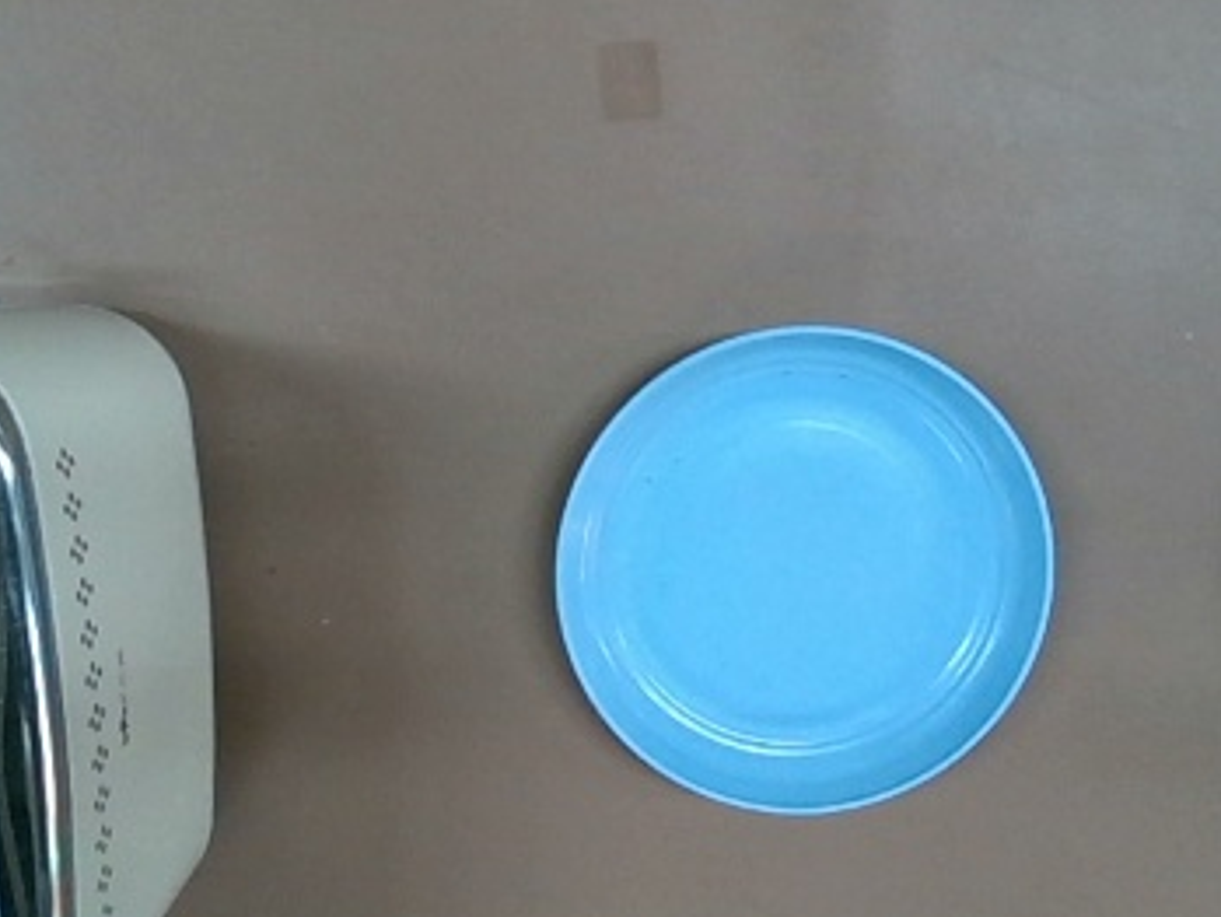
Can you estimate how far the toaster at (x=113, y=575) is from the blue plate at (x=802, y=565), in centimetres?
26.7cm
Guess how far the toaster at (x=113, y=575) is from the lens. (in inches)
17.0in
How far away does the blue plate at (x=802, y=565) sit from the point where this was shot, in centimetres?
55.3cm
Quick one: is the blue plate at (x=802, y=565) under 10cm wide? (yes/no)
no
